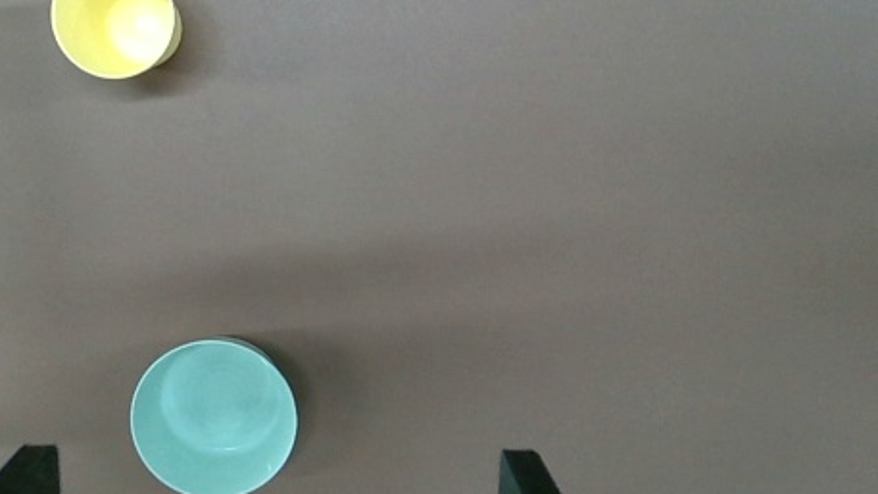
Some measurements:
Q1. Advance the TCP 0.6 m along its approach direction: would it remain short of the mint-green bowl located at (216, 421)?
A: No
B: Yes
A1. A

Q2. Is the yellow cup located on the left relative to the gripper in this image?
A: No
B: Yes
A2. B

Q3. The mint-green bowl on the left side of the tool?
A: No
B: Yes
A3. B

